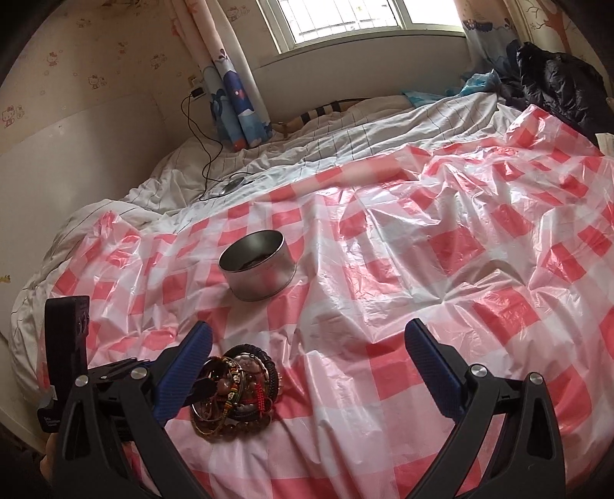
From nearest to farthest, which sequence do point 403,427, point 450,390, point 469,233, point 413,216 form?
point 450,390
point 403,427
point 469,233
point 413,216

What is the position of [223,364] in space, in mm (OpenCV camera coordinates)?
(-80, 102, 197)

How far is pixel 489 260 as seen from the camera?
0.656 feet

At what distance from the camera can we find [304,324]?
0.221 meters

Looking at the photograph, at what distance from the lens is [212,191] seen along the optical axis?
0.799m

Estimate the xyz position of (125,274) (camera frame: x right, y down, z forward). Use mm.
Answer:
(-408, 38, 410)

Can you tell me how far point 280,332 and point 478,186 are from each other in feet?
1.148

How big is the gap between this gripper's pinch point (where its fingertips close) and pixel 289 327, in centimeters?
12.3

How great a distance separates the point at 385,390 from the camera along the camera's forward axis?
15.0cm

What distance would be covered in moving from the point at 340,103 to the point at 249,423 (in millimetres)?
1182

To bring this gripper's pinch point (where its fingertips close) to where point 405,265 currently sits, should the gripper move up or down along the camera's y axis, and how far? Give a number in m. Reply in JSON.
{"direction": "up", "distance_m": 0.028}

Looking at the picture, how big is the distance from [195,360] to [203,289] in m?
0.279

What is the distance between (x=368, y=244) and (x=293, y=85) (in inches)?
40.27

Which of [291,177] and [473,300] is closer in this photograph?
[473,300]

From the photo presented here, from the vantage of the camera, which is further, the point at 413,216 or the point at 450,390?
the point at 413,216

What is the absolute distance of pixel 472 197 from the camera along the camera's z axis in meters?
0.271

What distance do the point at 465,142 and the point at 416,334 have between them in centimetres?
57.5

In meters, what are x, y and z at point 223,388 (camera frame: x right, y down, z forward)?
(-0.076, 0.118, 0.179)

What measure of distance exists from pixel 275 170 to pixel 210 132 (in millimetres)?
590

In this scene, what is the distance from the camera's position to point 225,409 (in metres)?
0.161

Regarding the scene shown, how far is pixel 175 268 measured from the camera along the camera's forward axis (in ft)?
1.318

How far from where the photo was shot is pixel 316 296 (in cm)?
23.7

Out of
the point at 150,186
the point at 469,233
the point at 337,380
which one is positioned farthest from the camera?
the point at 150,186

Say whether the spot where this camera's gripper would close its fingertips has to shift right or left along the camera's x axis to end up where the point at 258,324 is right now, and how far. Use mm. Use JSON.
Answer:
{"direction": "left", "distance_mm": 59}

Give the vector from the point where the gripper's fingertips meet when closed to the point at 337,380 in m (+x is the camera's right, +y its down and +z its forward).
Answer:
(0.022, 0.062, 0.042)

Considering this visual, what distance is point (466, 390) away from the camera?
0.056 metres
